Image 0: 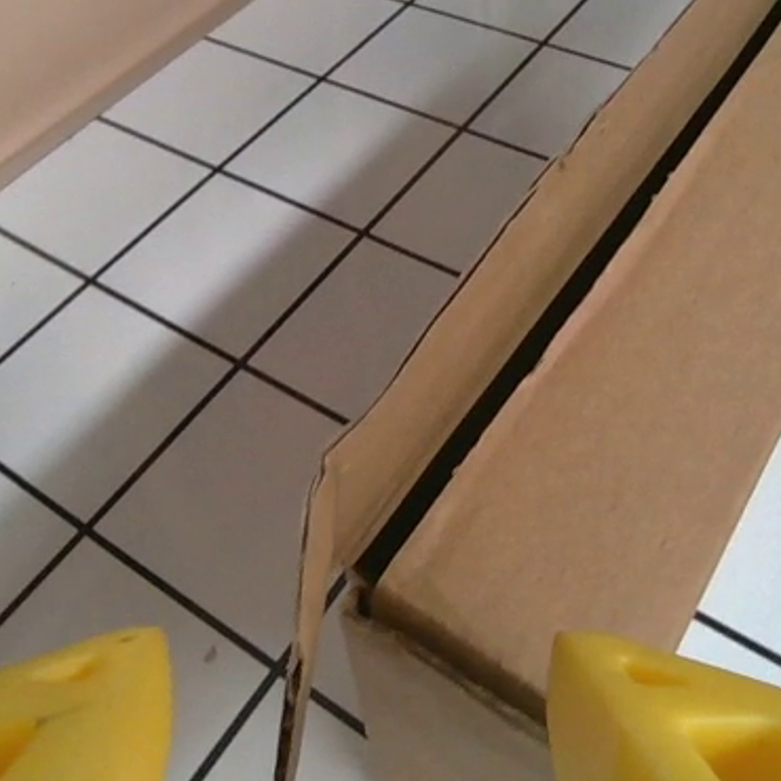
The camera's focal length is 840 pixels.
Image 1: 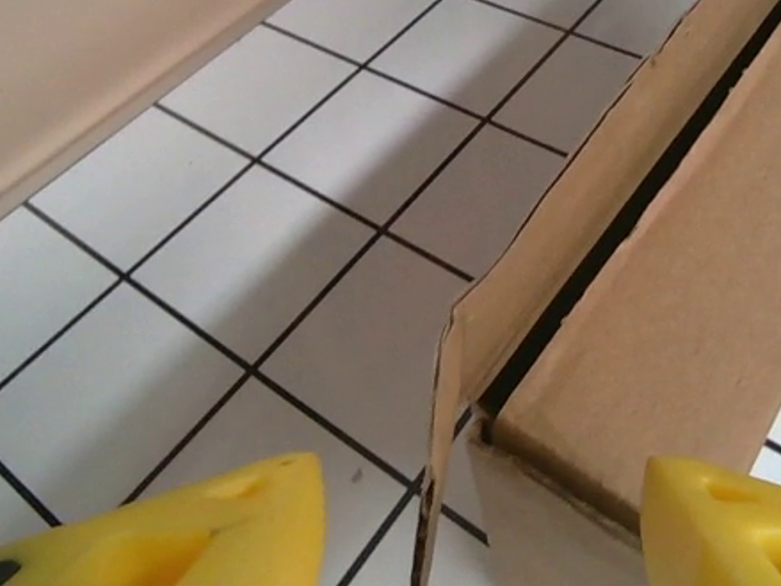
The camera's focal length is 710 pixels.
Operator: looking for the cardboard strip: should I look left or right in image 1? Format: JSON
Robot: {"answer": "right"}
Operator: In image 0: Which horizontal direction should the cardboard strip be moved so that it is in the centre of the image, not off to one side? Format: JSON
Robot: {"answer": "left"}
